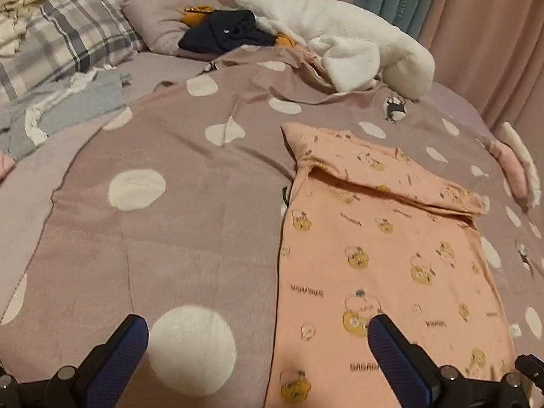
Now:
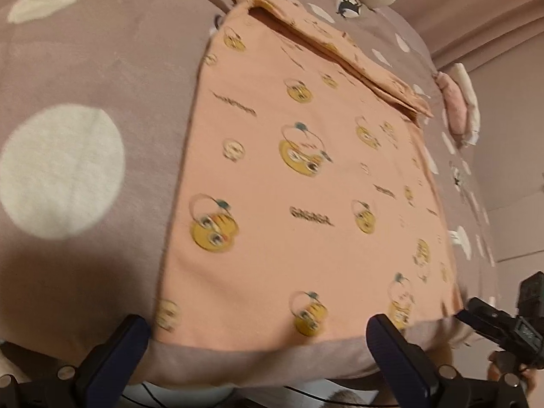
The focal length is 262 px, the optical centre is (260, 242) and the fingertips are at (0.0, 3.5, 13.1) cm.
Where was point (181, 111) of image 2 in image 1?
[269, 306]
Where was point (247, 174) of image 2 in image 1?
[318, 348]
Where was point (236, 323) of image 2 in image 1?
out of view
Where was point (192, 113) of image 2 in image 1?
[277, 306]
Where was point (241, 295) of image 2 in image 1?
out of view
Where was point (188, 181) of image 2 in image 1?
[277, 360]
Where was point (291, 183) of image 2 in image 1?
[351, 345]
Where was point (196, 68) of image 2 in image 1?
[276, 260]
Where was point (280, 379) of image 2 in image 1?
out of view
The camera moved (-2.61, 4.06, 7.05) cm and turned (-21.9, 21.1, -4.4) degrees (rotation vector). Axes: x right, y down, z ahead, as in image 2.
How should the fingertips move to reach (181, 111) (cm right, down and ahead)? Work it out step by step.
Match in image 1: (269, 306)
Lens distortion: too large to triangulate
Depth by eye ~ 12.4 cm
Right of the camera ~ -4.3 cm
Down from the camera ~ -7.0 cm
Offset = (right, down, depth) - fingertips = (-4.3, -7.0, 12.4) - (0.0, 3.5, 13.1) = (-4.3, -10.5, -0.7) cm
Between the fingers? no
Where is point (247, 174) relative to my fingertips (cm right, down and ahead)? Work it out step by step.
Match in image 1: (318, 348)
Lens distortion: too large to triangulate
Depth by eye ~ 13.3 cm
Right of the camera = (x - centre x) * depth / focal length = (247 - 260) * 13.3 / 262 = -0.7 cm
Down from the camera = (y - centre y) * depth / focal length = (174 - 242) * 13.3 / 262 = -3.5 cm
Offset = (right, down, depth) - fingertips = (-0.7, -3.5, 13.3) - (0.0, 3.5, 13.1) = (-0.7, -7.0, 0.2) cm
Between the fingers? no
